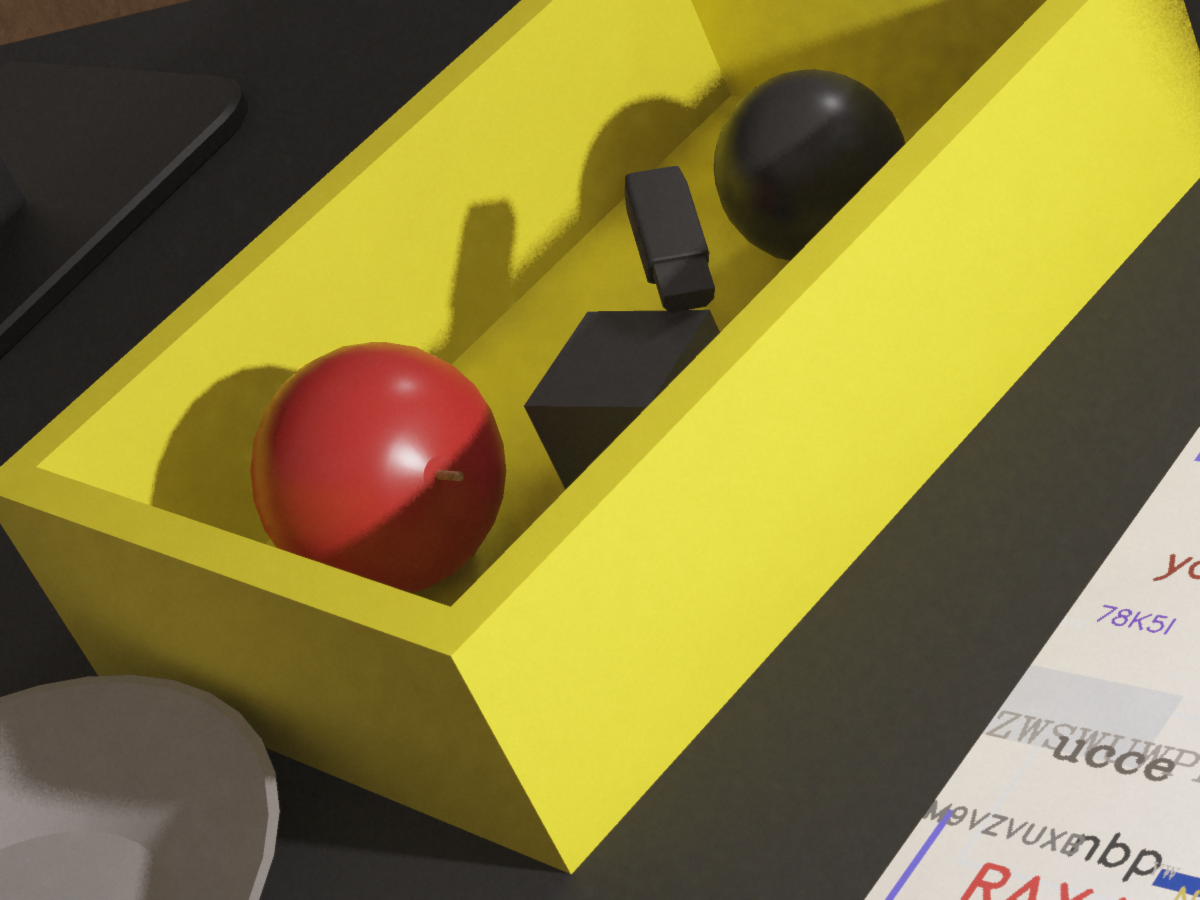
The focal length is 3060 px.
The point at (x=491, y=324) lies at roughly ninety-five centimetres from the camera.
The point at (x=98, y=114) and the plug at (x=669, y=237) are thirty-nine centimetres apart.
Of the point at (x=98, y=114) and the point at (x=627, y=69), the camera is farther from the point at (x=98, y=114).
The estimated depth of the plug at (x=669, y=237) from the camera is eighty-four centimetres.
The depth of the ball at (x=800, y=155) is eighty-seven centimetres.
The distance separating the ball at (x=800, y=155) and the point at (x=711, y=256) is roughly seven centimetres.
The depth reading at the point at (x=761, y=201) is eighty-eight centimetres.
